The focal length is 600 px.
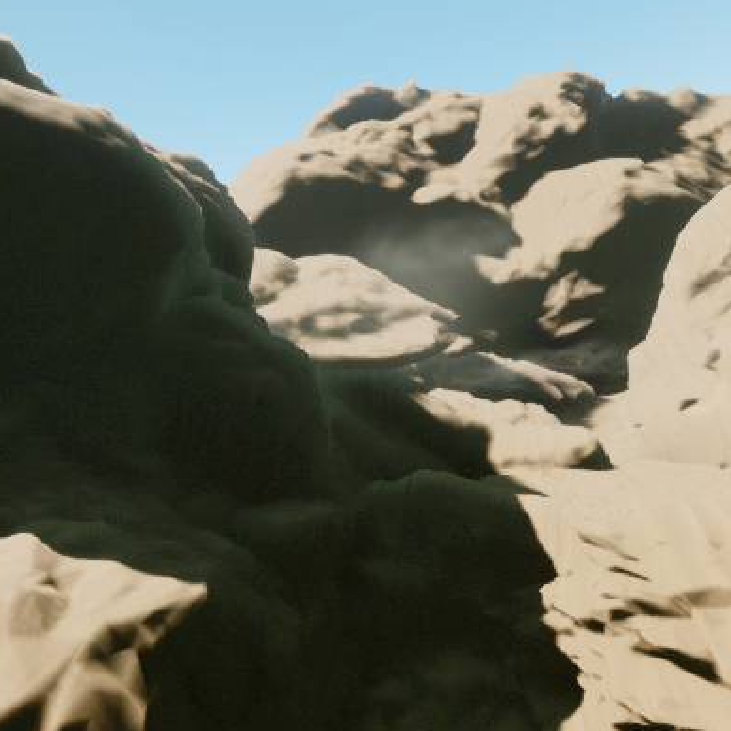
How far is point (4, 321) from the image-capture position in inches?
743

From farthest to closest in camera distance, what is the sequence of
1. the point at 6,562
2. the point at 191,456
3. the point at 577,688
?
the point at 191,456 → the point at 577,688 → the point at 6,562

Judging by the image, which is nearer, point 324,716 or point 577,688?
point 577,688

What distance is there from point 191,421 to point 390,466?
1140 cm

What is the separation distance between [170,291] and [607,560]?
21.1 metres

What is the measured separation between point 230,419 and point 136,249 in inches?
282

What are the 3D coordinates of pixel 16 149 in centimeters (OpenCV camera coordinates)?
(-1220, -766, 2139)

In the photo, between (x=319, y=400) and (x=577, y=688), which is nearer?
(x=577, y=688)

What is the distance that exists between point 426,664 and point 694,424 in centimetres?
4769

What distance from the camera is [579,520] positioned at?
617 inches

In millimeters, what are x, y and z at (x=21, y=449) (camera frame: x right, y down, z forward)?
(-9150, 2148, 17069)

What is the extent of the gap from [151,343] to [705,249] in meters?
63.5

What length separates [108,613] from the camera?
1061cm

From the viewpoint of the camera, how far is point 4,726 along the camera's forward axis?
8.67 m

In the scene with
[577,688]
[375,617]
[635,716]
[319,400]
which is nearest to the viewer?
[635,716]

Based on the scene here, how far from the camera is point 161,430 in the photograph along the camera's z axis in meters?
22.1

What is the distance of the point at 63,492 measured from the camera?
1589 cm

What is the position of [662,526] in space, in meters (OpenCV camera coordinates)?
(7.65, 4.07, 15.42)

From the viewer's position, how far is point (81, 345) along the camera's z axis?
21.4 metres

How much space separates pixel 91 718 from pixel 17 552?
143 inches

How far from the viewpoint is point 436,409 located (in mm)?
38340

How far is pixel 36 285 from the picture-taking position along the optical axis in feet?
64.7
